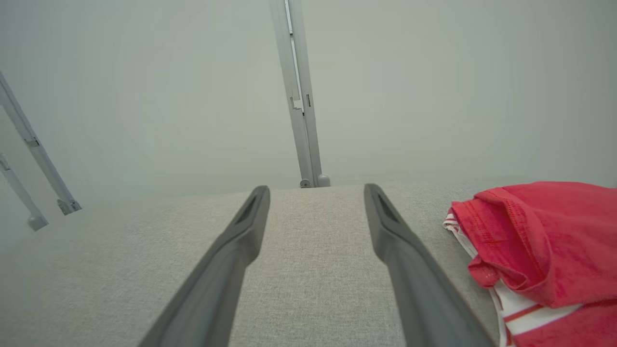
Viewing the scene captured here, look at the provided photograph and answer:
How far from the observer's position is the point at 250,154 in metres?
0.787

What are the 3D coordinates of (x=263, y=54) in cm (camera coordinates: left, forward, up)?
(12.1, 65.6, 32.7)

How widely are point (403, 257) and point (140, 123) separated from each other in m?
0.943

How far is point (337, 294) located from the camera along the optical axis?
0.779 feet

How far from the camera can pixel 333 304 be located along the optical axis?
0.747 ft

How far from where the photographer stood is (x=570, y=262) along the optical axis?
16.6 centimetres

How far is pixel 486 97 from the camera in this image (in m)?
0.640

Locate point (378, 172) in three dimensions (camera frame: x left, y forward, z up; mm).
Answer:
(-228, 771, -2)

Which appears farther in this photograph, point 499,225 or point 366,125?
point 366,125

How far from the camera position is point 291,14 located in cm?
61.1

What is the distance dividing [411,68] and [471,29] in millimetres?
164

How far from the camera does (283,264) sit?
28.2 cm

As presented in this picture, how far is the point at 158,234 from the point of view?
379mm

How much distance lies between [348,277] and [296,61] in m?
0.591

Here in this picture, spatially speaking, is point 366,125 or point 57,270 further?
point 366,125

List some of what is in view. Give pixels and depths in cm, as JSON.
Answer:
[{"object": "garment", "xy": [540, 251], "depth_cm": 16.7}]

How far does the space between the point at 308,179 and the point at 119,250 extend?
546 millimetres

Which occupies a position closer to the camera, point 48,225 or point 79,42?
point 48,225
